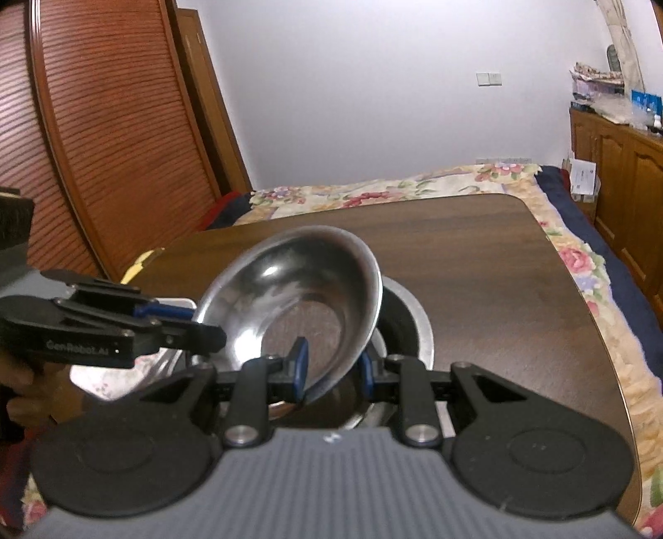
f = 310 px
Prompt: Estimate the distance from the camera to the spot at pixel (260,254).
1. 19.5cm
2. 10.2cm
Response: 1. 19.5cm

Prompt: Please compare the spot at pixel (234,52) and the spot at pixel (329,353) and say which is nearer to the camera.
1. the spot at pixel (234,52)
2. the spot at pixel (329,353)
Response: 2. the spot at pixel (329,353)

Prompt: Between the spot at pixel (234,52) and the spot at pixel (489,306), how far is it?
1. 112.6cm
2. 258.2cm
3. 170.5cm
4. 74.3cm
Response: 2. 258.2cm

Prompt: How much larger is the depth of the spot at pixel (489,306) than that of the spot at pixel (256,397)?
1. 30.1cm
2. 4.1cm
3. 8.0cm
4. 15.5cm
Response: 4. 15.5cm

